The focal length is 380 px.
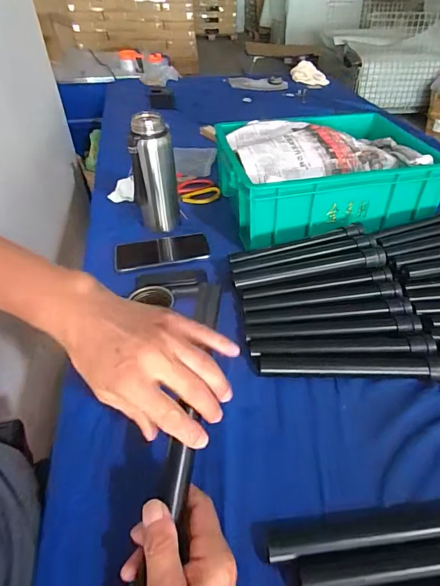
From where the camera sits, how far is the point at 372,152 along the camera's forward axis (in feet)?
2.212

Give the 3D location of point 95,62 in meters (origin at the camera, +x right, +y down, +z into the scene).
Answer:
(-0.579, -1.103, 1.714)

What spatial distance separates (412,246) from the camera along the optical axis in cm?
60.4

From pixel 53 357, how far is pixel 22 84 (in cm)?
66.4

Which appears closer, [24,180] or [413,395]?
[413,395]

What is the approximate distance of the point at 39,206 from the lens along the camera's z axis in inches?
39.71

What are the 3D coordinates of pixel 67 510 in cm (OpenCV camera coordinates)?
(-14.8, 21.3, 43.7)

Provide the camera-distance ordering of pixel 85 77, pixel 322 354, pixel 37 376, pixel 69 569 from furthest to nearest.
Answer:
pixel 85 77 > pixel 37 376 > pixel 322 354 > pixel 69 569

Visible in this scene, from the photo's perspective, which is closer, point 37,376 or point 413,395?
point 413,395

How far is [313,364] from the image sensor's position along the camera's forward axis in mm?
491

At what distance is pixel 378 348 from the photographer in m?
0.497

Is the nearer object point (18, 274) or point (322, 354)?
point (18, 274)

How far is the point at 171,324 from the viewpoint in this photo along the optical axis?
0.351 metres

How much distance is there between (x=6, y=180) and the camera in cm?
89.8

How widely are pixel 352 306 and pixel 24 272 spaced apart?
421 mm

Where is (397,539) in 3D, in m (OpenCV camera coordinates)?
(0.162, 0.216, 0.354)

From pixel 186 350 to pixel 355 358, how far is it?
25.6 cm

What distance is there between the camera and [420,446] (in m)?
0.423

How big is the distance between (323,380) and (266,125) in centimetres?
54.0

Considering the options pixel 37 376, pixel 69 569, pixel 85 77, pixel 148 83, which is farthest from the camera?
pixel 85 77

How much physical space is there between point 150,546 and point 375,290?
431 millimetres

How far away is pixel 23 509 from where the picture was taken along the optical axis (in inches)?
16.52

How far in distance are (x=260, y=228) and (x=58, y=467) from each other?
427mm
